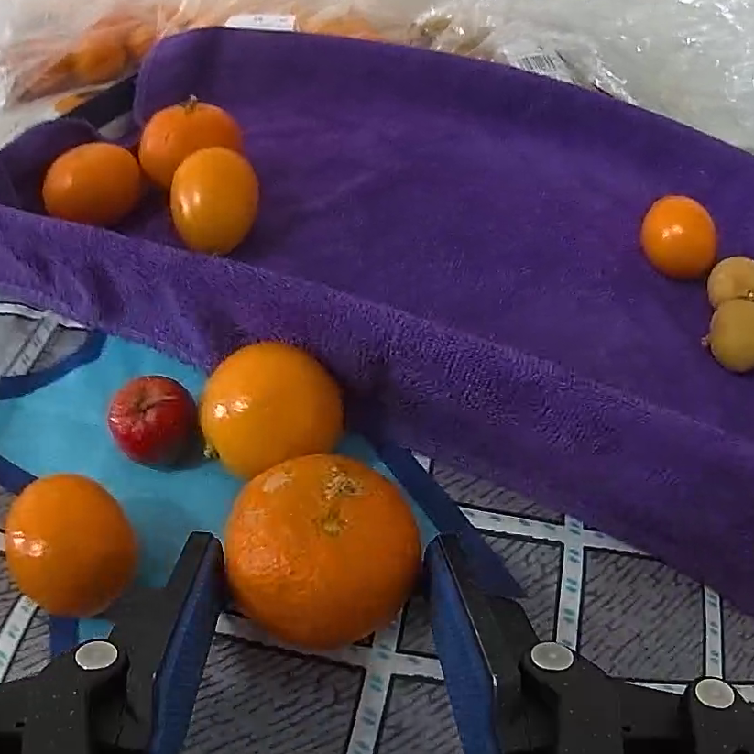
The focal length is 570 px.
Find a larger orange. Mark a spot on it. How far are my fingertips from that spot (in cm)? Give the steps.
Where the fingertips would meet: pixel (327, 561), depth ≈ 12.9 cm
Larger orange: pixel (268, 407), depth ≈ 12.6 cm
Forward = object depth − fingertip depth = 12.6 − 12.9 = -0.3 cm
Right of the fingertips ≈ -1.3 cm
Down from the fingertips ≈ -3.6 cm
Straight-line distance = √(forward² + right² + down²) = √((-0.3)² + (-1.3)² + (-3.6)²) = 3.8 cm
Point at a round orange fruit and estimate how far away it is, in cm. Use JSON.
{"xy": [177, 130], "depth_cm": 19.3}
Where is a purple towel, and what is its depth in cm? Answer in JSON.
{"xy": [442, 242], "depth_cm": 19.4}
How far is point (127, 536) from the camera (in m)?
0.12
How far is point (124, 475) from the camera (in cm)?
14.4
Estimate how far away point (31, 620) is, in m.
0.12
